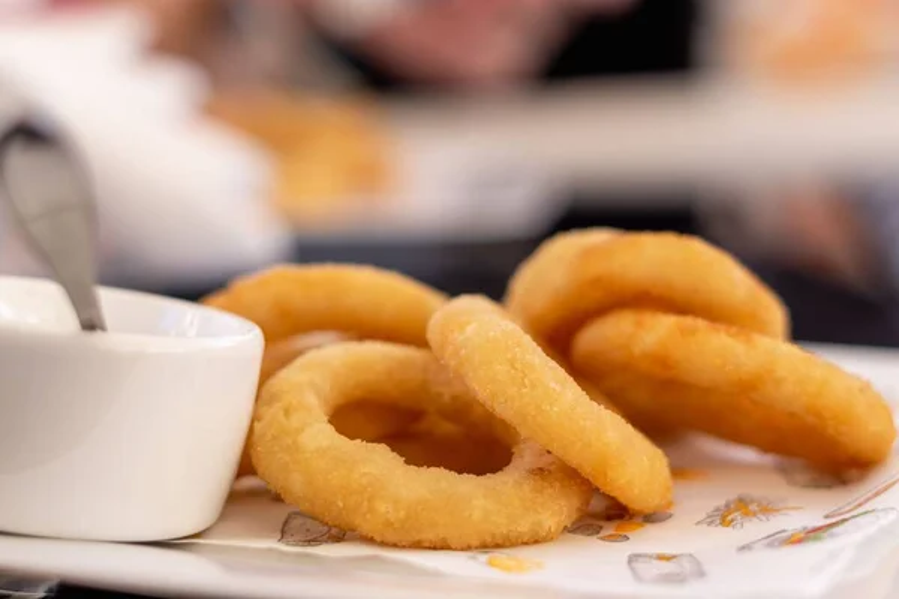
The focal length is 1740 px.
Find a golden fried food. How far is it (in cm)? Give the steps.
Location: (385, 473)
Opposite edges: (259, 402), (568, 521)
Apparent size = √((568 - 259)² + (521 - 402)²) = 331 px
True size ≈ 7.0 cm
Depth = focal length × true size / apparent size = 1740 × 7.0 / 331 = 36.8 cm
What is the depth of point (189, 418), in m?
0.358
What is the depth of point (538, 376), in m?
0.363
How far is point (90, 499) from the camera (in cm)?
35.1
